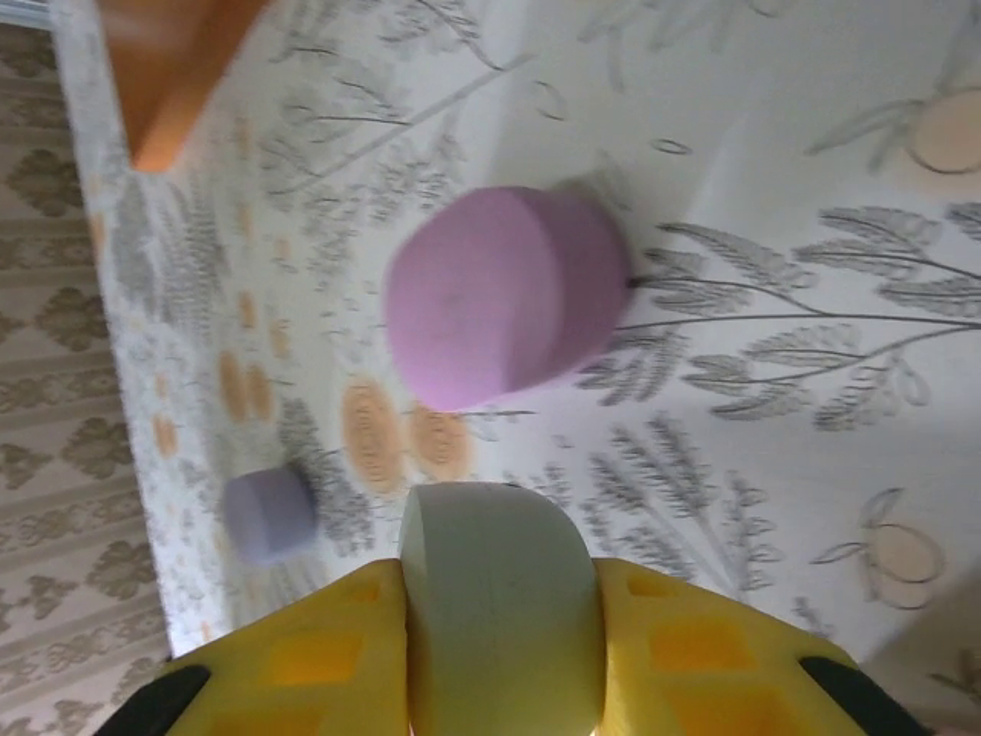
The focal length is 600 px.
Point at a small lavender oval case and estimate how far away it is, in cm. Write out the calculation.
Pixel: (506, 292)
Edge pixels: (472, 193), (536, 385)
Span in pixels = √((536 − 472)² + (385 − 193)²) = 202 px
Actual span ≈ 3.8 cm
Distance from the camera = focal length × actual span / span in pixels = 600 × 3.8 / 202 = 11.3 cm
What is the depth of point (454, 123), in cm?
15.0
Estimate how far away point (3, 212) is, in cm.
59.5
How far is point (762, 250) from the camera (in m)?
0.098
